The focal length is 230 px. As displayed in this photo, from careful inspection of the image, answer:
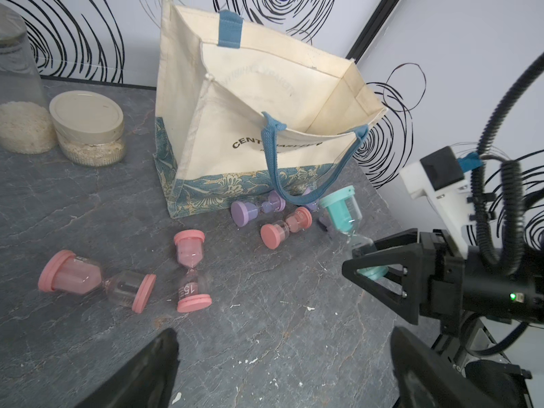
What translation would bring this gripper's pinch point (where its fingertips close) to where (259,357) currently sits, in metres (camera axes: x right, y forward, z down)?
(-0.022, 0.229, 0.153)

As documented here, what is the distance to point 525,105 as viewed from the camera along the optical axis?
17.88 inches

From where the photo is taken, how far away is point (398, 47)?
629 millimetres

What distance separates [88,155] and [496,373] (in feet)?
2.156

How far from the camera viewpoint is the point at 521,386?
28.8 cm

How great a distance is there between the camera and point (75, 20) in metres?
0.409

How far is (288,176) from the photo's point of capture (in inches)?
17.45

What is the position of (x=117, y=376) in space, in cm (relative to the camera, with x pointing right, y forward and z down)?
(-4.6, 7.0, 4.8)

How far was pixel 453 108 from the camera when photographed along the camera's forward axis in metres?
0.552

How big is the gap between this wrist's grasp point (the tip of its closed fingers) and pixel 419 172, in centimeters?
18.7

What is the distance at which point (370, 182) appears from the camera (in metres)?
0.697

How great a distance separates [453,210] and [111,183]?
44.3 cm

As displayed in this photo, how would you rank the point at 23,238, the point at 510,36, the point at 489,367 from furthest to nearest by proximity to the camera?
the point at 510,36 > the point at 489,367 > the point at 23,238

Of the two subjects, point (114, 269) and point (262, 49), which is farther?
point (262, 49)

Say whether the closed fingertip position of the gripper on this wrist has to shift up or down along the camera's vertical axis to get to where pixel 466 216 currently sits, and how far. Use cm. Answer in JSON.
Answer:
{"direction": "up", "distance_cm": 4.1}

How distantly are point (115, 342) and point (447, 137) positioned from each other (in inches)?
30.41

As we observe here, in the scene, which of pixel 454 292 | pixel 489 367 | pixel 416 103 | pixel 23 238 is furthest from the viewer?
pixel 416 103

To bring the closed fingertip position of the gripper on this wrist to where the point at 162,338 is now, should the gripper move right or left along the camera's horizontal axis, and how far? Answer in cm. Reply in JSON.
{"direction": "left", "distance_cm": 4.6}

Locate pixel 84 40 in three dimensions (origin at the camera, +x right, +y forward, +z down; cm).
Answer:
(-33.9, 43.4, -27.7)

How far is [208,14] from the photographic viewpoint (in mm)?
285

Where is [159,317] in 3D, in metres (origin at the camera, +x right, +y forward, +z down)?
(-0.145, 0.303, 0.138)

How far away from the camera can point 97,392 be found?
0.212 ft

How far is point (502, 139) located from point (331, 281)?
0.492m

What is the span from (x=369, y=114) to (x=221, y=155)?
0.272 meters

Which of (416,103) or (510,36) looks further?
(416,103)

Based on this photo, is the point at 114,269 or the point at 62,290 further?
the point at 114,269

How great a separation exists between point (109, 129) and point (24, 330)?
0.236 metres
